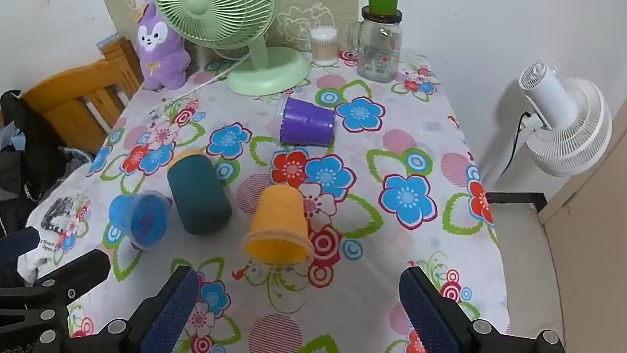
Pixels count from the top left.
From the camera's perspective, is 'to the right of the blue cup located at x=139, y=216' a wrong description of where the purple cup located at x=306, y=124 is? no
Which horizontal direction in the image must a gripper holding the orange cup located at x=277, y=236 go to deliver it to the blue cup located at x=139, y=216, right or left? left
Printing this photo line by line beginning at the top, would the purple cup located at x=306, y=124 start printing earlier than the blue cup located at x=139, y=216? yes
